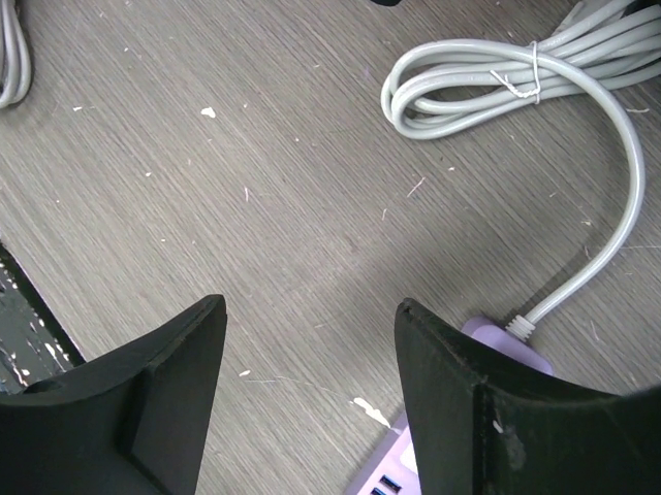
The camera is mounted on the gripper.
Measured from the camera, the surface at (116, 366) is 8.5cm away.
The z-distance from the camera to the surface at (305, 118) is 30.2cm.
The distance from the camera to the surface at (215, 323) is 13.5cm.
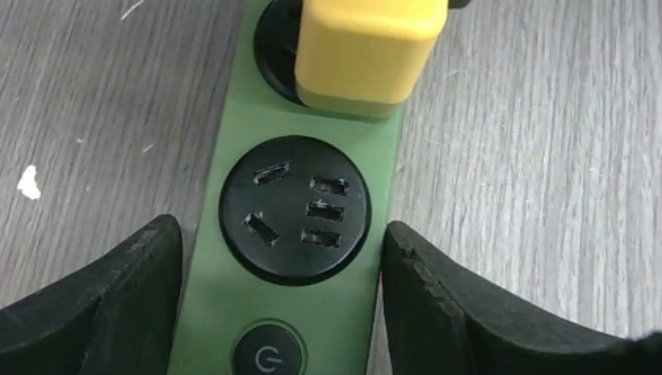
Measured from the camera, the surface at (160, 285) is 12.2cm away.
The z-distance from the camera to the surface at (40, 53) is 17.5cm.
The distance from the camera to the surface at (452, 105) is 17.6cm.
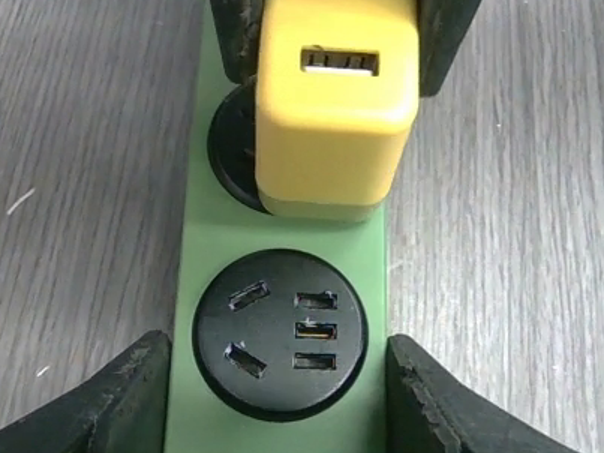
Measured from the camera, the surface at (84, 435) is 8.4cm away.
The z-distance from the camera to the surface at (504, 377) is 16.9cm.
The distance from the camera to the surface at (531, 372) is 17.1cm.
